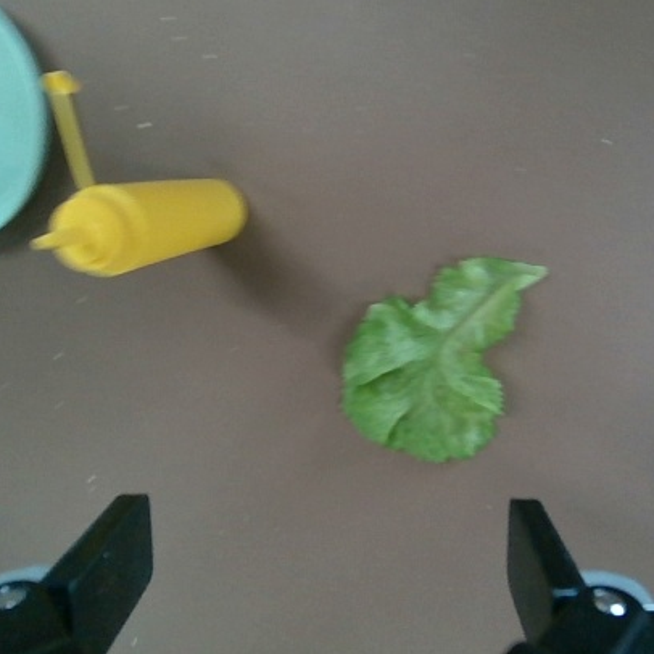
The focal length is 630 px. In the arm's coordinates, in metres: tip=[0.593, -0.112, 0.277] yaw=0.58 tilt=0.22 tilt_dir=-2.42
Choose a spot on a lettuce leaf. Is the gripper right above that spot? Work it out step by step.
Lettuce leaf: pixel (424, 397)
Going straight down, the gripper lands at: (441, 318)
Offset right in the image ≈ -0.012 m
Offset up in the image ≈ -0.057 m
Image right, in the arm's axes = (cos(yaw), sin(yaw)) = (cos(0.58), sin(0.58)) = (0.836, 0.548)
Image up, in the arm's axes = (-sin(yaw), cos(yaw)) = (-0.548, 0.836)
Move = offset right × image right + offset up × image up = -0.012 × (0.836, 0.548) + (-0.057) × (-0.548, 0.836) = (0.021, -0.054) m
New position = tip + move = (0.593, -0.112) + (0.021, -0.054) = (0.614, -0.166) m
Length of the move = √(0.021² + (-0.054)²) = 0.058 m
Lined up (within 0.02 m)? 0.058 ≥ 0.02, so no
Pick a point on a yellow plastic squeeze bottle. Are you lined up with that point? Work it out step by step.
Yellow plastic squeeze bottle: pixel (111, 227)
Going straight down, the gripper lands at: (441, 318)
Offset right in the image ≈ -0.147 m
Offset up in the image ≈ 0.068 m
Image right, in the arm's axes = (cos(yaw), sin(yaw)) = (cos(0.58), sin(0.58)) = (0.836, 0.548)
Image up, in the arm's axes = (-sin(yaw), cos(yaw)) = (-0.548, 0.836)
Move = offset right × image right + offset up × image up = -0.147 × (0.836, 0.548) + 0.068 × (-0.548, 0.836) = (-0.160, -0.024) m
New position = tip + move = (0.593, -0.112) + (-0.160, -0.024) = (0.433, -0.136) m
Length of the move = √((-0.160)² + (-0.024)²) = 0.162 m
Lined up (within 0.02 m)? 0.162 ≥ 0.02, so no
